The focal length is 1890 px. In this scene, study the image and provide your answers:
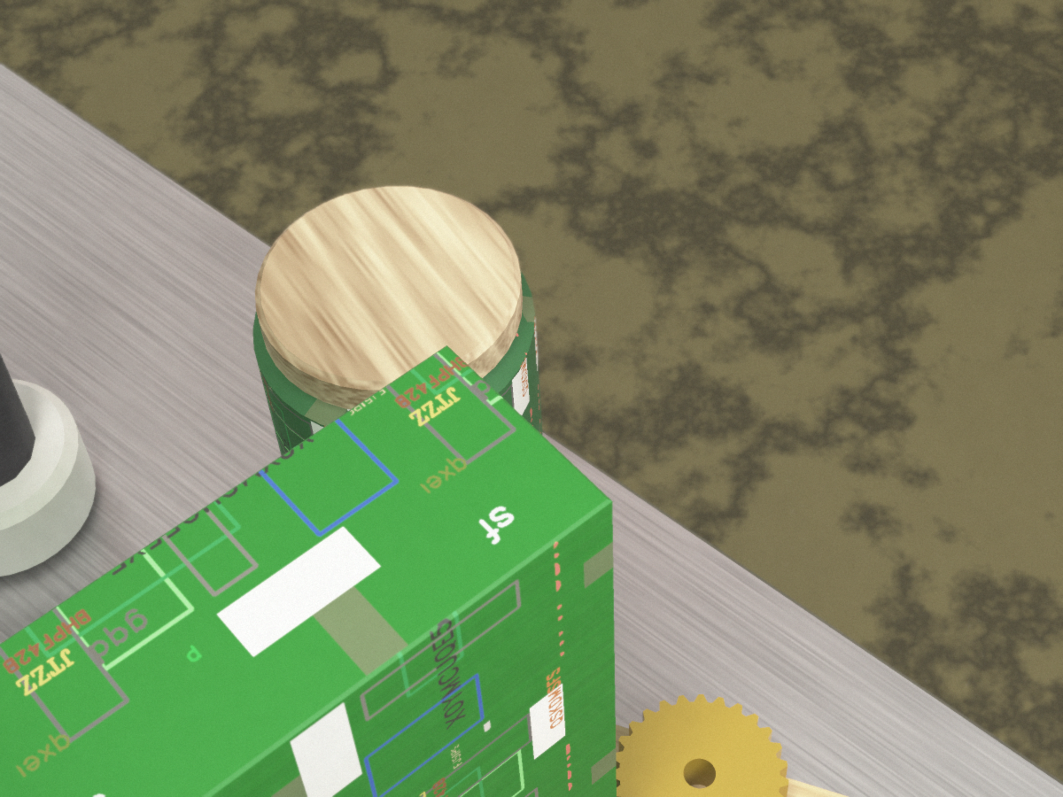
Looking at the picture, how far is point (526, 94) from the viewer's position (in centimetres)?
184.5

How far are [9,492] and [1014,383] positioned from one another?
1.13 metres

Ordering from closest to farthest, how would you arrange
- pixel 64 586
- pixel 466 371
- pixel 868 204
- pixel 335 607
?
pixel 335 607 → pixel 466 371 → pixel 64 586 → pixel 868 204

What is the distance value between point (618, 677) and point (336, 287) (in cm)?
17.0

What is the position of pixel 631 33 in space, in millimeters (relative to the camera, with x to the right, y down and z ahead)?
(100, -365, 1890)

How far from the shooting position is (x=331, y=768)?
16.26 inches

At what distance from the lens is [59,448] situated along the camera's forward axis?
2.181 ft

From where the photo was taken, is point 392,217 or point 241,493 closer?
point 241,493

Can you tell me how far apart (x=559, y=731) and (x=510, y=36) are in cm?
147.7

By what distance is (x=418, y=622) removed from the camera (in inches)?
15.99

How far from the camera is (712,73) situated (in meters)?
1.85

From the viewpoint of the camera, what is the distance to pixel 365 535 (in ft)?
1.38

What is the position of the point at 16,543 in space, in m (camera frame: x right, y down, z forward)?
(-0.179, 0.050, 0.659)

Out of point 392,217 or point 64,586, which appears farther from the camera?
point 64,586

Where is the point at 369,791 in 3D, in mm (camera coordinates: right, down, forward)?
(-37, 90, 433)

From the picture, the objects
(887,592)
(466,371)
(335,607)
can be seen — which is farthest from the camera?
(887,592)

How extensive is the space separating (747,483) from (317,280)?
102.1 cm

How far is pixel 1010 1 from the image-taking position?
189.5 centimetres

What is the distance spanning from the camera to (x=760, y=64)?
185.6cm

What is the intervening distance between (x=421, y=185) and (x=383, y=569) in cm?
138.6

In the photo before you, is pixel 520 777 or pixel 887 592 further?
pixel 887 592

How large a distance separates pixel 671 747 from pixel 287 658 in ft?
0.76

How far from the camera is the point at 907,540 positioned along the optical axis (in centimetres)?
152.2
